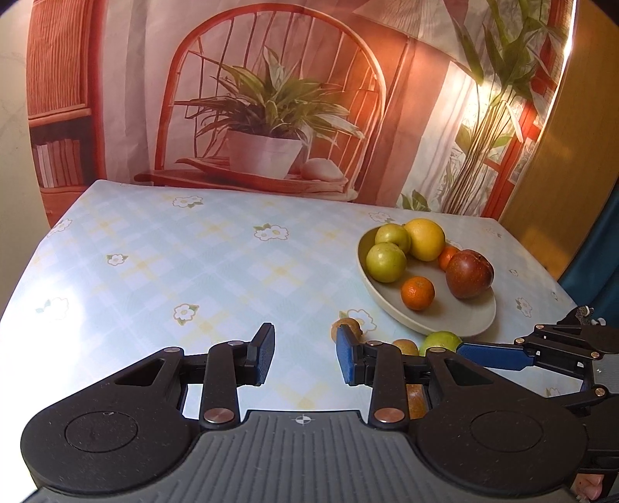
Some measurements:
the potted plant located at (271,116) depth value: 46.3 centimeters
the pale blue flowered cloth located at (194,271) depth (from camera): 28.6 centimeters
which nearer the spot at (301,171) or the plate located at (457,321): the plate located at (457,321)
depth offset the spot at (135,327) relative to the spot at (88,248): -5.4 centimeters
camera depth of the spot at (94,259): 26.3 centimeters
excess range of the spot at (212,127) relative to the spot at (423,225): 10.5 centimeters
